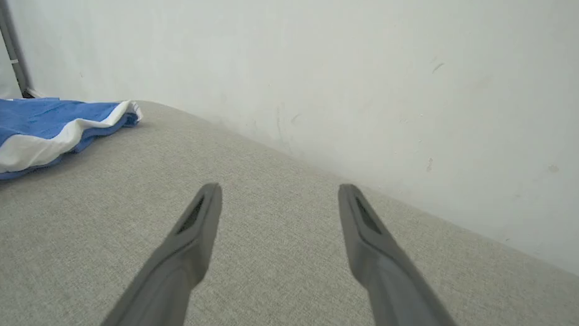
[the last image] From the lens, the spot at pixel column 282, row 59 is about 50.0 cm away.
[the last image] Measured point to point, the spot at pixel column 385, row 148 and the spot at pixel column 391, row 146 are 0.9 cm apart.
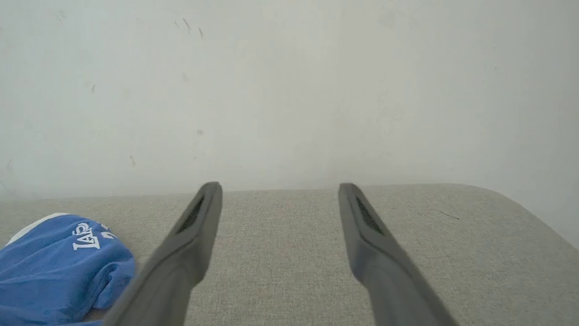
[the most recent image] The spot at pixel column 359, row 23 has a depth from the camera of 42.7 cm.
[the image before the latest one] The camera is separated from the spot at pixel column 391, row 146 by 44.6 cm.
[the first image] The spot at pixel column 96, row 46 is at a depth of 86.3 cm.
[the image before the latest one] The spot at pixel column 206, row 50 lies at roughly 59.5 cm from the camera.
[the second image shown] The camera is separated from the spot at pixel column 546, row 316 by 24.3 cm.
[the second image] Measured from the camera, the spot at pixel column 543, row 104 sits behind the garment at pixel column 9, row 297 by 29.7 cm.
